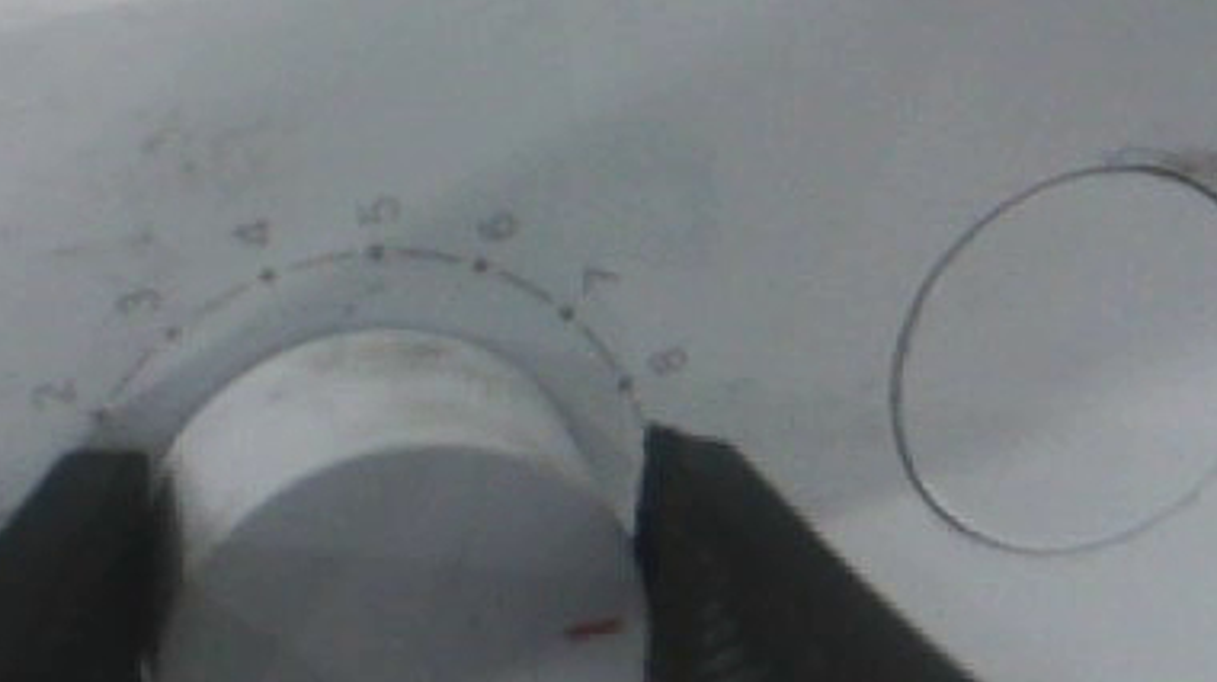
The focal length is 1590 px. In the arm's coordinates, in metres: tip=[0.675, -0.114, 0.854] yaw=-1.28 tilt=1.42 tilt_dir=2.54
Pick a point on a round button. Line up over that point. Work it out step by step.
Round button: pixel (1087, 363)
Where the gripper would land: (388, 577)
Offset right in the picture ≈ -0.009 m, after correcting for the viewing angle (in raw pixels, the point is right of the landing spot)
Offset up in the picture ≈ -0.006 m, after correcting for the viewing angle (in raw pixels, the point is above the landing spot)
Picture right, in the arm's axes = (cos(yaw), sin(yaw)) = (cos(-1.28), sin(-1.28)) = (0.287, -0.958)
Picture up, in the arm's axes = (-sin(yaw), cos(yaw)) = (0.958, 0.287)
Move = offset right × picture right + offset up × picture up = -0.009 × (0.287, -0.958) + (-0.006) × (0.958, 0.287) = (-0.008, 0.007) m
Goal = tip + move = (0.675, -0.114) + (-0.008, 0.007) = (0.667, -0.107) m
Length of the move = √((-0.008)² + 0.007²) = 0.011 m
Lined up before the move (within 0.02 m)? 0.011 < 0.02, so yes
